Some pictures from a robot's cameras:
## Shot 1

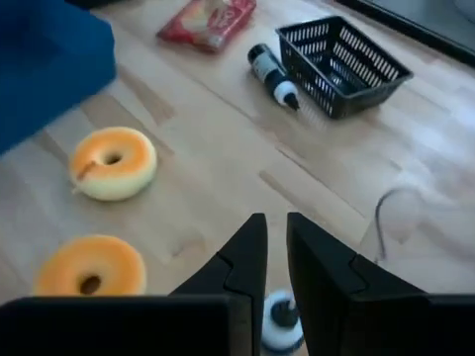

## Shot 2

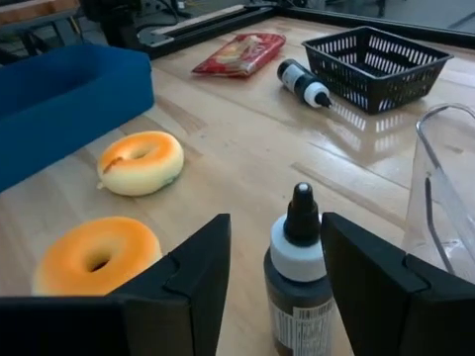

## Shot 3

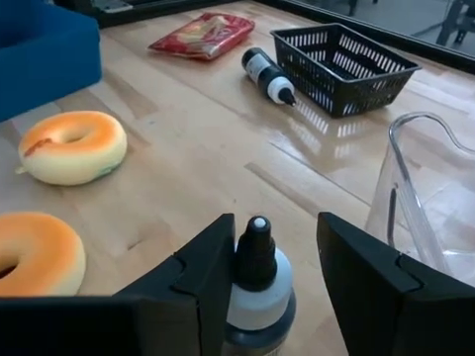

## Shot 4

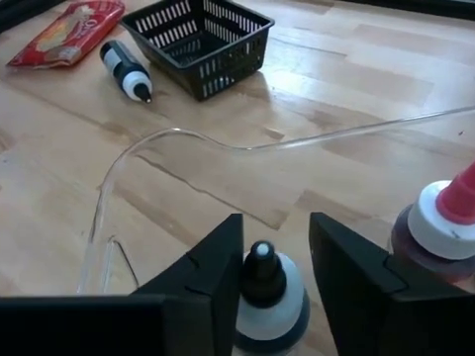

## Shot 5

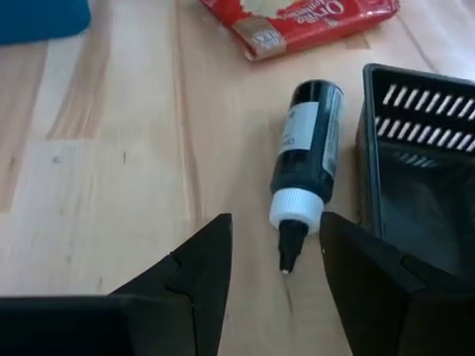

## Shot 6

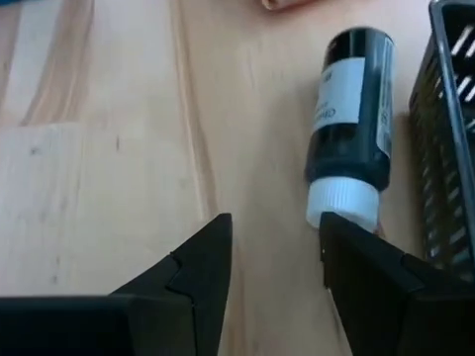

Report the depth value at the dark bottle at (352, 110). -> Approximately 5.1 inches.
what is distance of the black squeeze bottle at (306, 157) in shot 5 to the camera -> Approximately 6.7 inches.
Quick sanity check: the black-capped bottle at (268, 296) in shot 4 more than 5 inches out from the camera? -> Nope.
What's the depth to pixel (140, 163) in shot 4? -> Approximately 11.6 inches.
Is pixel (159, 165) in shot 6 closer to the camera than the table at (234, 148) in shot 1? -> Yep.
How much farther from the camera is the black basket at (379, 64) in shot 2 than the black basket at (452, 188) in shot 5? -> 9.5 inches.
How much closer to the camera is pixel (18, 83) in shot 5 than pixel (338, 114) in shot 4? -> 2.8 inches.
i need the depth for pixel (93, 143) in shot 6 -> Approximately 6.5 inches.
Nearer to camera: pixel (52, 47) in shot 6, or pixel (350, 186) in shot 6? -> Pixel (350, 186) in shot 6.
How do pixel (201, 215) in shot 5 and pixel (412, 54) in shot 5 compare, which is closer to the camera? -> Pixel (201, 215) in shot 5.
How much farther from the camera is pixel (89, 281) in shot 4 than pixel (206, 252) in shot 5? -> 6.1 inches.
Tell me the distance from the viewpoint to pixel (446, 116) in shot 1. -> Approximately 16.5 inches.
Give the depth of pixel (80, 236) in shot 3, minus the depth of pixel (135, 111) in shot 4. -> -4.4 inches.
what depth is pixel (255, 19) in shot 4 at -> Approximately 13.3 inches.
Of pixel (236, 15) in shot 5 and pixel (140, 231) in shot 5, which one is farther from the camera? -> Pixel (236, 15) in shot 5.
